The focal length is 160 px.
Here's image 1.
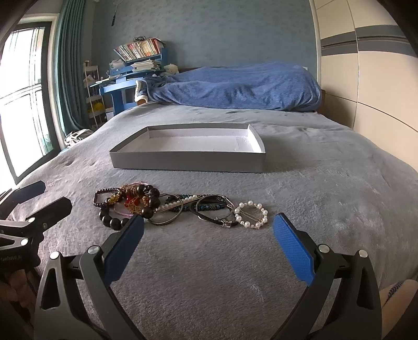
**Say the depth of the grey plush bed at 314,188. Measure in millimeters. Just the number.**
211

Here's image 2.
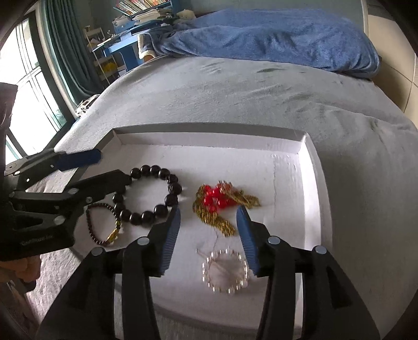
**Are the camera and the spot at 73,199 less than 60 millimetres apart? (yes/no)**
No.

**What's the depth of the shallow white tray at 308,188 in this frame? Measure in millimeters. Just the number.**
136

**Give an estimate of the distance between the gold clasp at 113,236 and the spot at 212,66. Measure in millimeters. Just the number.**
615

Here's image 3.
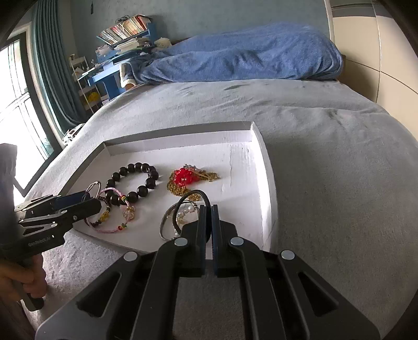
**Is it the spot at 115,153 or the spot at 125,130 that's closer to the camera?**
spot at 115,153

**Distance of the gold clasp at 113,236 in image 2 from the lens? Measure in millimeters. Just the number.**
141

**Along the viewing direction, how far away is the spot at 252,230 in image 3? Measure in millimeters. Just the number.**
138

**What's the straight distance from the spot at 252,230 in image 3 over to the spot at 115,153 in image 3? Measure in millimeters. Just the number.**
289

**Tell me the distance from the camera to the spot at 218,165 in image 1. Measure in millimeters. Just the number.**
263

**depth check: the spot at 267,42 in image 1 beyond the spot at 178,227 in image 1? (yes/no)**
Yes.

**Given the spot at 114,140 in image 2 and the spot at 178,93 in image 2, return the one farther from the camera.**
spot at 178,93 in image 2

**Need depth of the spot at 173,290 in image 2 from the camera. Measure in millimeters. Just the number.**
107

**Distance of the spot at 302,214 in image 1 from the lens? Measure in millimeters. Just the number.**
167

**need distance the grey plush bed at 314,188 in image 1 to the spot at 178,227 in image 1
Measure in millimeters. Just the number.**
206

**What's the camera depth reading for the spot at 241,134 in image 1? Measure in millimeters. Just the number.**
414

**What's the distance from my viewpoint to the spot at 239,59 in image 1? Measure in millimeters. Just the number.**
1509

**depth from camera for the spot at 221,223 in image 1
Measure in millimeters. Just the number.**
166

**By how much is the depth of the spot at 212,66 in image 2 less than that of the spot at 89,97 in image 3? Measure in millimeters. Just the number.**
1036

